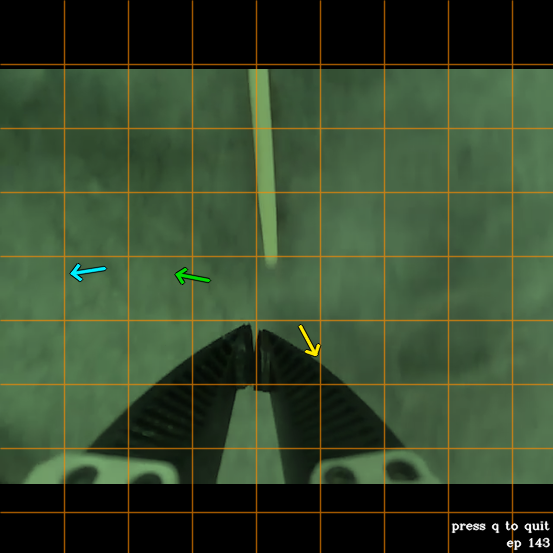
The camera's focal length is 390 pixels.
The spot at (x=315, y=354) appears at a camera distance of 0.172 m.
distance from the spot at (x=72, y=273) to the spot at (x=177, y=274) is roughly 0.040 m
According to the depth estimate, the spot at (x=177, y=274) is 0.153 m from the camera.
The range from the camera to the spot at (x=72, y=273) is 0.151 m.
